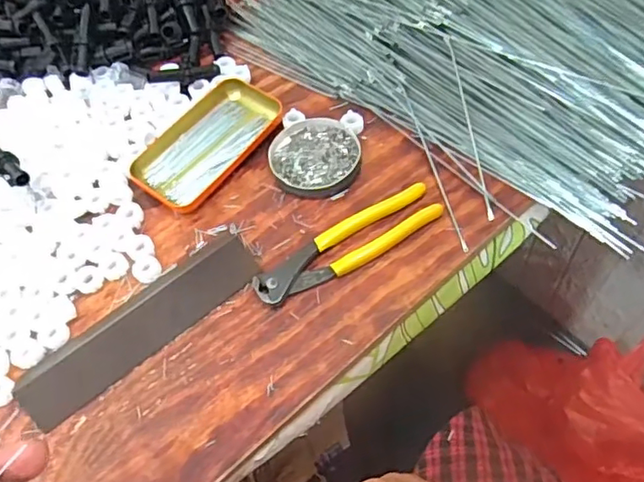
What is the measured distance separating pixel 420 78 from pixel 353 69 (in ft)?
0.230

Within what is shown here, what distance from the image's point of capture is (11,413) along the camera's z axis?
1.458 ft

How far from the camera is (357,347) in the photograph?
42.9 centimetres

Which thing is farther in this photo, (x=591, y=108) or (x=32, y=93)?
(x=32, y=93)

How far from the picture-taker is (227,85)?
0.566 metres

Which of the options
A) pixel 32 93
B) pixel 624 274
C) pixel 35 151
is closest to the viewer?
pixel 35 151

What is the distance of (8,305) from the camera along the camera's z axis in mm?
471

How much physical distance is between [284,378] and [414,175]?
21.1cm

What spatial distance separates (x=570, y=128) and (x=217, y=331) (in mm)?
351

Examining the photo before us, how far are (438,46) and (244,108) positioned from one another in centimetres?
19.8

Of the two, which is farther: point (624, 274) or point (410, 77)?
point (624, 274)

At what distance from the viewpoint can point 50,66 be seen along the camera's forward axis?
0.602 m

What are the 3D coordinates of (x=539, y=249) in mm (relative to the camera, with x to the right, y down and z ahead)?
(424, 16, 1082)

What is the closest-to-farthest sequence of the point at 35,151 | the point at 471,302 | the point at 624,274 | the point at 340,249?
the point at 340,249 → the point at 35,151 → the point at 624,274 → the point at 471,302

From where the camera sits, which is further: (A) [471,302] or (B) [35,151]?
(A) [471,302]

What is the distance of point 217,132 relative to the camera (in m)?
0.553

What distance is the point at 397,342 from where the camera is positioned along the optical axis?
1.507ft

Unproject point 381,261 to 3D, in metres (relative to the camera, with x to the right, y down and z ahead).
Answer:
(0.049, 0.017, 0.468)

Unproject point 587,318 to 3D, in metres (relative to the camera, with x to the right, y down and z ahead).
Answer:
(0.520, 0.152, 1.086)

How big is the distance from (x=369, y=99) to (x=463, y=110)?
0.094 meters

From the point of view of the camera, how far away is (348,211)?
49.7 cm

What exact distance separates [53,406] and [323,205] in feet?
0.854

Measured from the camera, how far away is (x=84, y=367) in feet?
1.406
